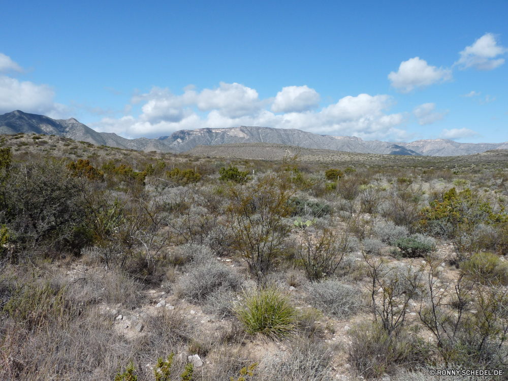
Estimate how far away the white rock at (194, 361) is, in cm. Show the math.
Opposite edges: (188, 360), (202, 360)
Real size ≈ 14.8 cm
Size in the image = 202 - 188 = 14 px
Focal length ≈ 250 px
Depth = focal length × real size / size in the image = 250 × 14.8 / 14 = 264.3 cm
